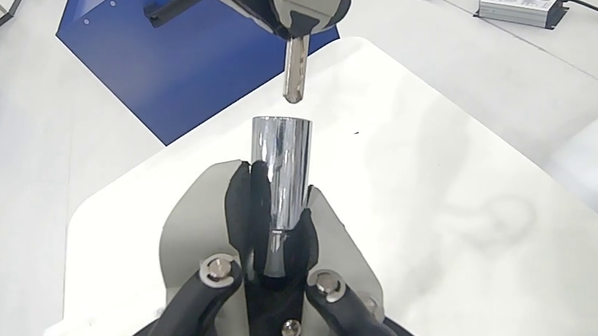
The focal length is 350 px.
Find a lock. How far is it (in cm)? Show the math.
Position in the image: (280, 158)
Edge pixels: (277, 232), (281, 116)
Apparent size = √((281 − 277)² + (232 − 116)²) = 116 px
Real size ≈ 3.9 cm
Depth = focal length × real size / apparent size = 350 × 3.9 / 116 = 11.8 cm
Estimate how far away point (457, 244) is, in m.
0.328
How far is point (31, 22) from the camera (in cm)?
427.2
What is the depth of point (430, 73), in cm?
130.9
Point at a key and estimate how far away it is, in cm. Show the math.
Position in the image: (295, 74)
Edge pixels: (291, 103), (298, 37)
Apparent size = √((298 − 291)² + (103 − 37)²) = 66 px
Real size ≈ 2.0 cm
Depth = focal length × real size / apparent size = 350 × 2.0 / 66 = 10.6 cm
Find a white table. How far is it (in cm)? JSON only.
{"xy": [486, 281], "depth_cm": 30.2}
